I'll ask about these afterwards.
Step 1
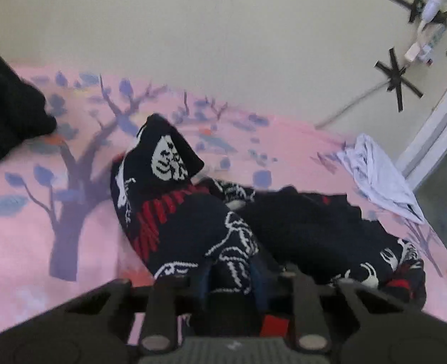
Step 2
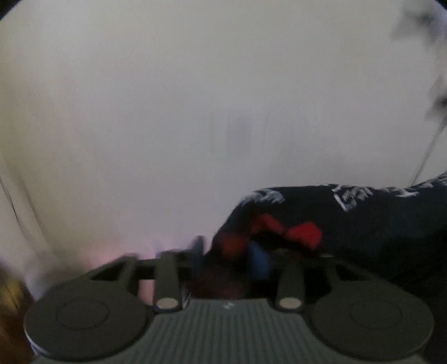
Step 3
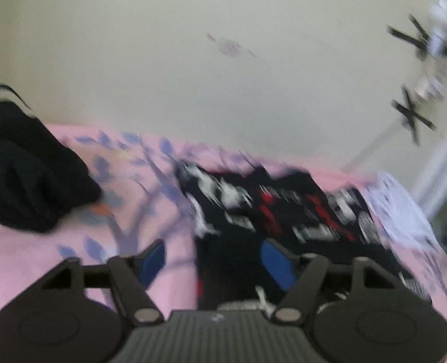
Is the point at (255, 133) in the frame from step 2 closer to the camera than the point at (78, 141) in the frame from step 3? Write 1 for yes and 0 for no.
1
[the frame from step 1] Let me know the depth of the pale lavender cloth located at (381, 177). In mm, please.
~508 mm
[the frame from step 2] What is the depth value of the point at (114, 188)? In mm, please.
~358 mm
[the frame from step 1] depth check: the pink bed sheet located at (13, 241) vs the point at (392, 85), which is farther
The point at (392, 85)
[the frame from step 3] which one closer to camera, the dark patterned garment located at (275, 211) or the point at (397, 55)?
The dark patterned garment located at (275, 211)
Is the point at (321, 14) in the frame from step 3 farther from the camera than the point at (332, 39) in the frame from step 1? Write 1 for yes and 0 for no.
0
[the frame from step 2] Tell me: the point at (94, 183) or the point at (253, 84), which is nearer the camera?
The point at (253, 84)
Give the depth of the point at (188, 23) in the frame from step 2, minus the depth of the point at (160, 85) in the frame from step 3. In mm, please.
-176 mm
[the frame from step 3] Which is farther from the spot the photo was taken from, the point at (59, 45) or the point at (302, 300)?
The point at (59, 45)
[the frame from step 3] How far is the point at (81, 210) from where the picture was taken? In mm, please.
~257 mm
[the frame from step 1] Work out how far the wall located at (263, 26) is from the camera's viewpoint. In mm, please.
~385 mm
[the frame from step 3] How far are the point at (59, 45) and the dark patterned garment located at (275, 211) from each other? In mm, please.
~476 mm
